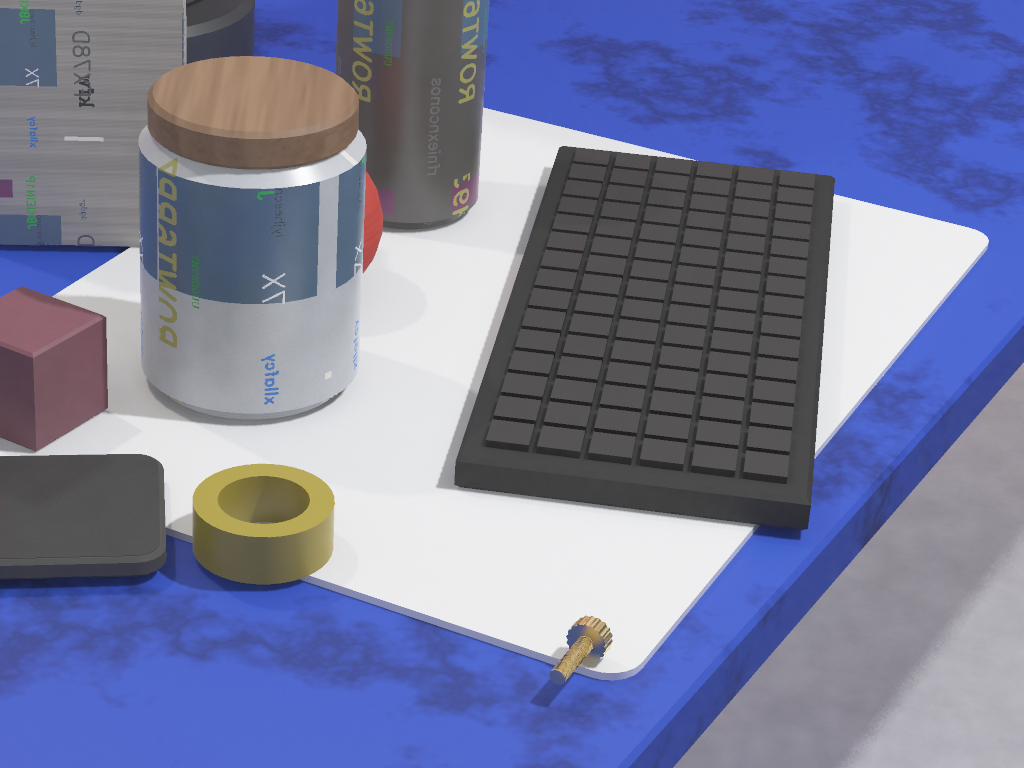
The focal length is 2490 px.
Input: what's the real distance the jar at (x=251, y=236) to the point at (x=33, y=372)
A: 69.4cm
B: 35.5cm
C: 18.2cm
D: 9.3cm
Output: D: 9.3cm
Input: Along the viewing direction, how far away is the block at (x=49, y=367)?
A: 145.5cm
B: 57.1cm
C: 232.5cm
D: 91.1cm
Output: D: 91.1cm
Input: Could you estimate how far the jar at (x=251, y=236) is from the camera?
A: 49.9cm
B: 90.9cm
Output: B: 90.9cm
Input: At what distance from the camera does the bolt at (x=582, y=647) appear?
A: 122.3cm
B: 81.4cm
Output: B: 81.4cm
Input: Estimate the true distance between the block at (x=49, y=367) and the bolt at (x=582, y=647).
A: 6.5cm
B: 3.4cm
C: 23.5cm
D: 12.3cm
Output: C: 23.5cm
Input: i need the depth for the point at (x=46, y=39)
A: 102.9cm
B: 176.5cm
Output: A: 102.9cm
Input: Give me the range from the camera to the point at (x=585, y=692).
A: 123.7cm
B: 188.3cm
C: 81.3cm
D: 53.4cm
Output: C: 81.3cm
